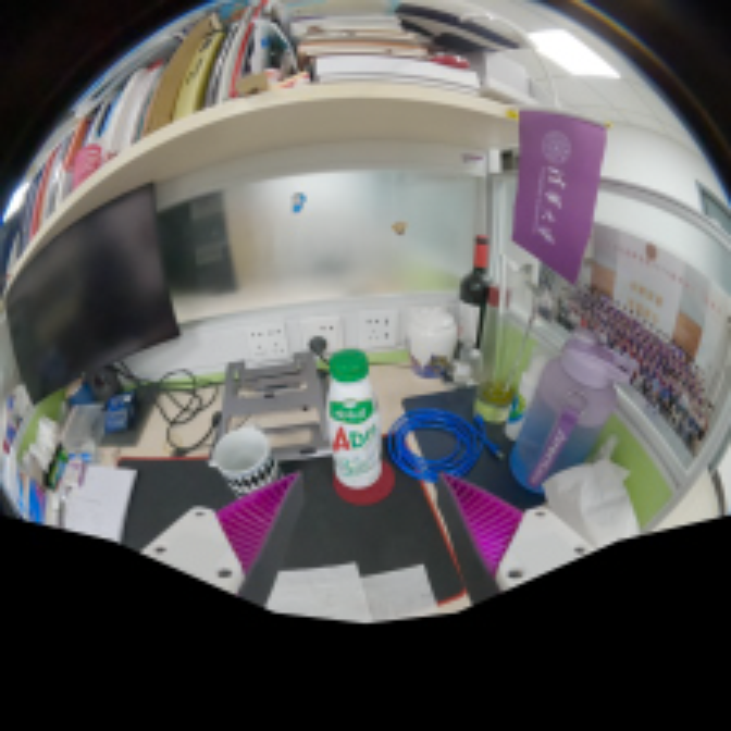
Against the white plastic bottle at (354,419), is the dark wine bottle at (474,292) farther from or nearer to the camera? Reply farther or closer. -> farther
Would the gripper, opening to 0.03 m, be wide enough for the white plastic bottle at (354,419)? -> Nope.
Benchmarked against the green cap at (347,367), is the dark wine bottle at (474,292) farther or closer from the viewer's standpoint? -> farther
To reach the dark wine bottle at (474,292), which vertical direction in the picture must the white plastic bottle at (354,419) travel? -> up
